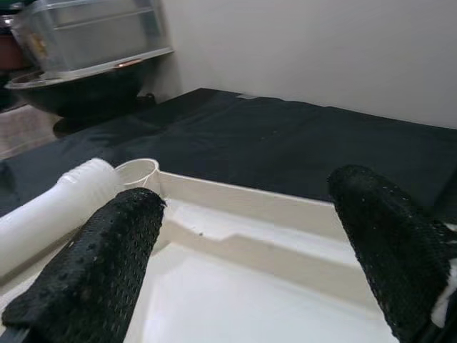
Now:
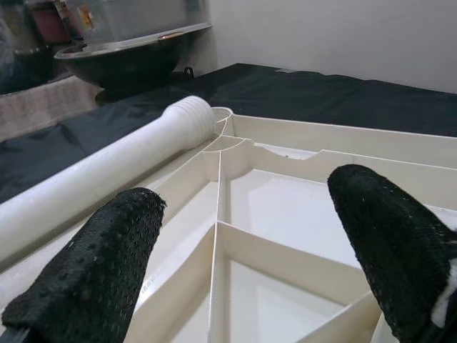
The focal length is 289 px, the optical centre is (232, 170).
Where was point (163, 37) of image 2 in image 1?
[120, 65]
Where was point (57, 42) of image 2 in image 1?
[12, 68]
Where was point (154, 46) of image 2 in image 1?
[111, 74]
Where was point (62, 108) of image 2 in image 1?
[20, 137]
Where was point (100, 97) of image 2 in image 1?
[58, 127]
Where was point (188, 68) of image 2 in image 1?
[149, 95]
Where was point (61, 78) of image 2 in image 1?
[17, 107]
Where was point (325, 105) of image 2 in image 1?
[281, 136]
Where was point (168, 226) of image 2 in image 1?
hidden
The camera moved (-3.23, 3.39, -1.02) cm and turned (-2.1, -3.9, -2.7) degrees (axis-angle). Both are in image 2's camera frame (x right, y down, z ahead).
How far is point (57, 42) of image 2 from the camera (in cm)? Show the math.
Match in image 1: (12, 68)
Lens distortion: small
Corrected for the turn = (12, 68) rotated by (2.1, 3.9, 2.7) degrees = (44, 52)
Shift in x = 44 - 57 = -13 px
Pixels from centre = 44 - 232 = -188 px
Depth = (focal length * move right - pixels from centre * move ahead) / shift = (289 * (-3.23) - (-188) * (-1.02)) / (-13) = (-933.47 - 191.76) / (-13) = -1125.23 / (-13) = 86.6 cm
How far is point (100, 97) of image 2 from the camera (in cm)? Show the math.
Match in image 1: (58, 127)
Lens distortion: small
Corrected for the turn = (58, 127) rotated by (2.1, 3.9, 2.7) degrees = (85, 110)
Shift in x = 85 - 100 = -15 px
Pixels from centre = 85 - 232 = -147 px
Depth = (focal length * move right - pixels from centre * move ahead) / shift = (289 * (-3.23) - (-147) * (-1.02)) / (-15) = (-933.47 - 149.94) / (-15) = -1083.41 / (-15) = 72.2 cm
